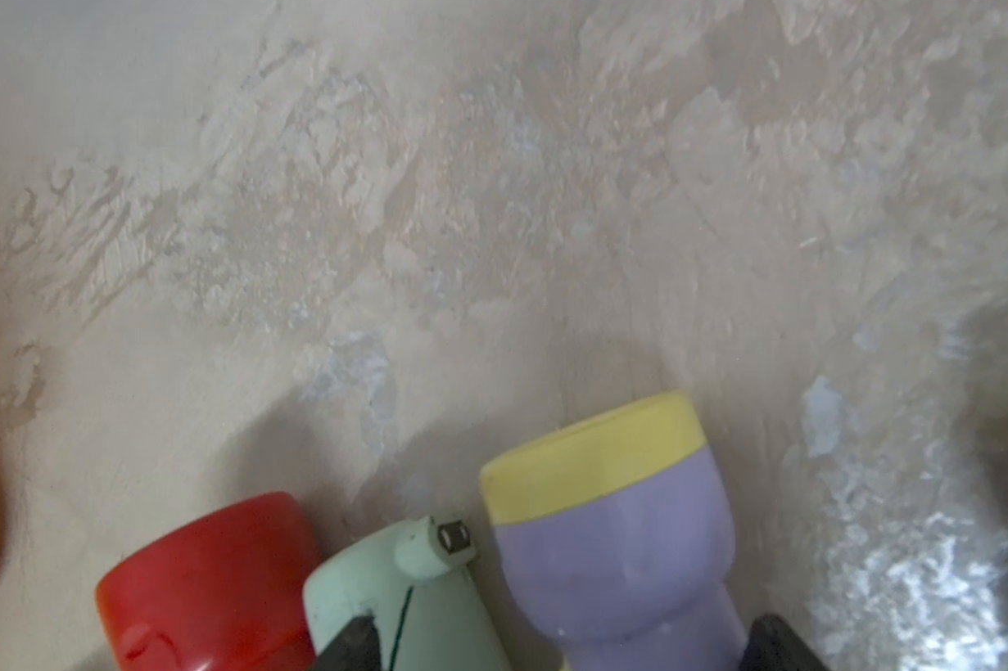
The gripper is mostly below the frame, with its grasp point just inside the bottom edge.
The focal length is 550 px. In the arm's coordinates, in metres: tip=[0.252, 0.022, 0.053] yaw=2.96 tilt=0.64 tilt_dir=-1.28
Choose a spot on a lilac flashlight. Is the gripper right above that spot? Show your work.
Lilac flashlight: at (625, 553)
Where the gripper would land: (571, 652)
Gap right in the picture ≈ 0.011 m
Gap up in the picture ≈ 0.018 m
Picture right, in the arm's axes = (cos(yaw), sin(yaw)) = (cos(2.96), sin(2.96)) = (-0.984, 0.181)
Picture up, in the arm's axes = (-sin(yaw), cos(yaw)) = (-0.181, -0.984)
Move = gap right × picture right + gap up × picture up = 0.011 × (-0.984, 0.181) + 0.018 × (-0.181, -0.984) = (-0.014, -0.016) m
Target = tip + move = (0.252, 0.022) + (-0.014, -0.016) = (0.238, 0.006) m
Distance to move = √((-0.014)² + (-0.016)²) = 0.021 m
Lined up (within 0.02 m)? 0.021 ≥ 0.02, so no
